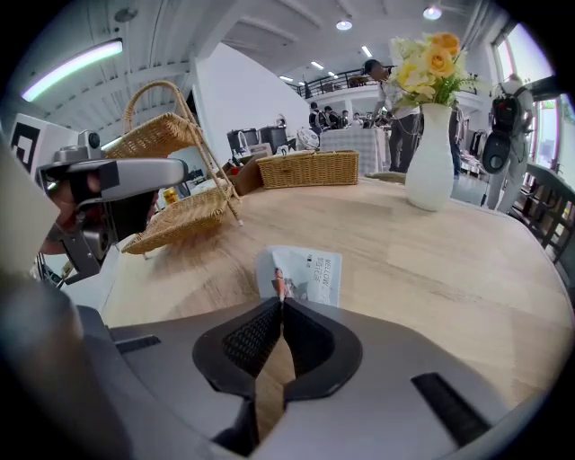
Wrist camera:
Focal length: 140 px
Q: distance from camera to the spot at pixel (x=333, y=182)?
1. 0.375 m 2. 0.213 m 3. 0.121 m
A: 1
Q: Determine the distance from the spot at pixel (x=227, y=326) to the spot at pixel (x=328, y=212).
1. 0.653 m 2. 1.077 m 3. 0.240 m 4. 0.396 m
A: 3
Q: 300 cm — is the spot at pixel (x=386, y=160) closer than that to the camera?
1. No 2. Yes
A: 2
